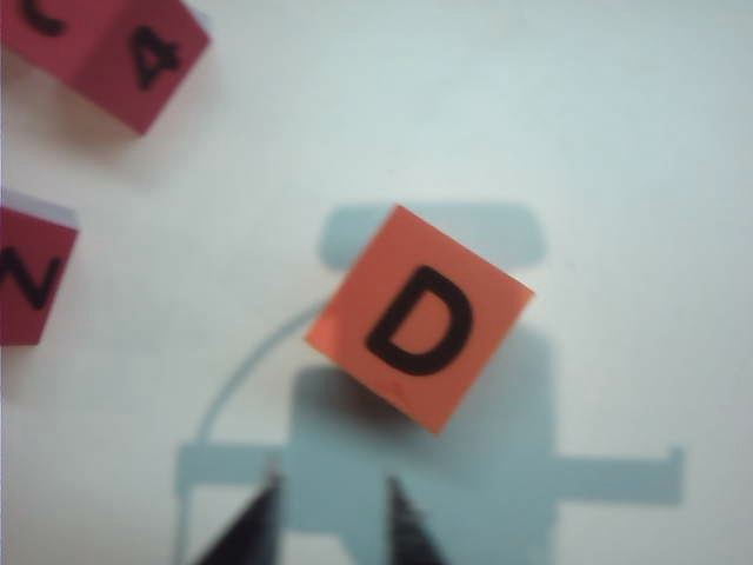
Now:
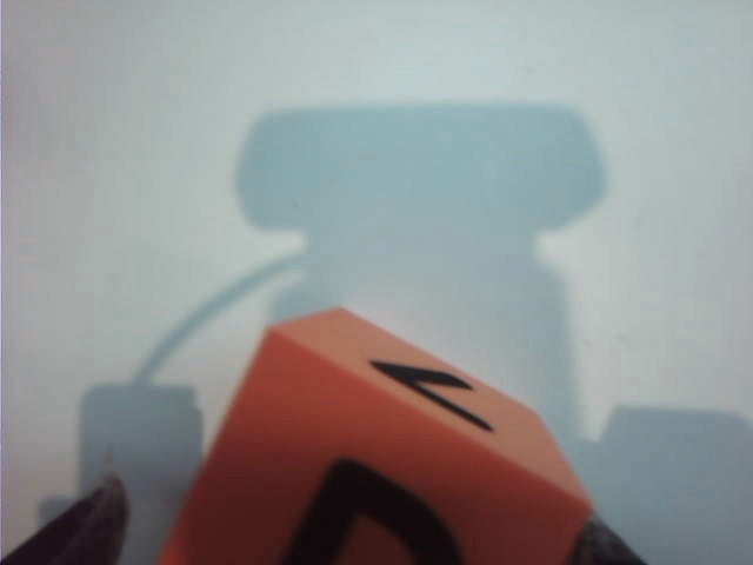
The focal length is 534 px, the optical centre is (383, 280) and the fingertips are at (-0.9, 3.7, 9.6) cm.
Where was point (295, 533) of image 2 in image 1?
[394, 298]
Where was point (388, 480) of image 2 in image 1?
[443, 275]
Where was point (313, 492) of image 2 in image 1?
[405, 279]
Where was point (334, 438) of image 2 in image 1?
[419, 254]
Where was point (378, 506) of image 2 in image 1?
[436, 287]
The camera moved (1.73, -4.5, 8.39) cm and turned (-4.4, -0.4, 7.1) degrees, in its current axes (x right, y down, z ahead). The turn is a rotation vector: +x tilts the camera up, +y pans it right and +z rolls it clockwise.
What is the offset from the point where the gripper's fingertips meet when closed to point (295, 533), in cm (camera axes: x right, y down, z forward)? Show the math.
Match in image 1: (394, 298)
Lens distortion: small
With the camera's turn undone = (394, 298) rotated by (4.4, 0.4, -7.1) degrees = (397, 255)
Disparity in y = 255 - 533 = -278 px
Pixels from centre = 255 - 280 = -25 px
Depth = (focal length * move down - pixels from centre * move ahead) / disparity = (534 * (-4.5) - (-25) * 8.39) / (-278) = (-2403 - (-209.75)) / (-278) = -2193.25 / (-278) = 7.9 cm
Right of the camera = (x - centre x) * depth / focal length = (295 - 383) * 7.9 / 534 = -1.3 cm
Down from the camera = (y - centre y) * depth / focal length = (533 - 280) * 7.9 / 534 = 3.7 cm
Offset = (right, down, depth) - fingertips = (-1.3, 3.7, 7.9) - (-0.9, 3.7, 9.6) = (-0.4, 0.0, -1.7) cm
Between the fingers? yes
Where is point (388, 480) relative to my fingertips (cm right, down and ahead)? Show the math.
Match in image 1: (443, 275)
Lens distortion: small
With the camera's turn undone = (443, 275) rotated by (4.4, 0.4, -7.1) degrees = (443, 226)
Disparity in y = 226 - 480 = -254 px
Pixels from centre = 226 - 280 = -54 px
Depth = (focal length * move down - pixels from centre * move ahead) / disparity = (534 * (-4.5) - (-54) * 8.39) / (-254) = (-2403 - (-453.06)) / (-254) = -1949.94 / (-254) = 7.7 cm
Right of the camera = (x - centre x) * depth / focal length = (388 - 383) * 7.7 / 534 = 0.1 cm
Down from the camera = (y - centre y) * depth / focal length = (480 - 280) * 7.7 / 534 = 2.9 cm
Offset = (right, down, depth) - fingertips = (0.1, 2.9, 7.7) - (-0.9, 3.7, 9.6) = (1.0, -0.8, -1.9) cm
Between the fingers? maybe
